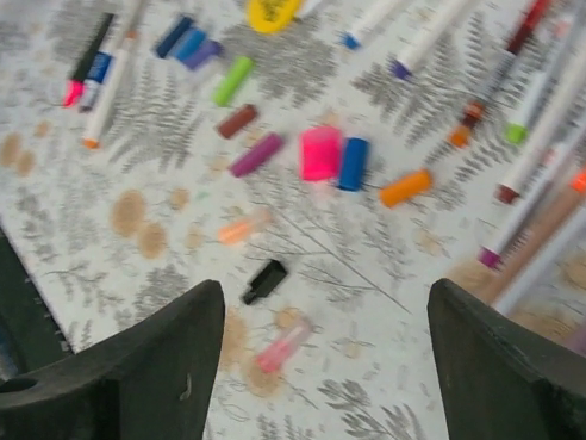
Give the pixel coordinates of a stubby pink cap. If something is missing from the image, reply 'missing'. (319, 154)
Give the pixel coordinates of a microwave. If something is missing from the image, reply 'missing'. missing
Depth estimate for the orange cap at (405, 187), please. Reply in plain English. If something is missing from the image, reply 'missing'. Around 29.4 cm.
Where in the image do you see a blue cap, and how far from the camera (in centimetres)? If something is missing from the image, reply 'missing'. (353, 162), 31.3 cm
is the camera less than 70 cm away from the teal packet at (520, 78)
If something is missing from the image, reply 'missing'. missing
I'd like the distance from the camera to the spot at pixel (297, 271). Reply in plain English. About 33.1 cm from the camera.
Where in the image do you see the black cap, and how far from the camera (in centimetres)? If something is missing from the image, reply 'missing'. (265, 282), 32.9 cm
What depth would a depth sensor at the camera report for the spot at pixel (504, 134)? Reply in plain English. Close to 27.8 cm.
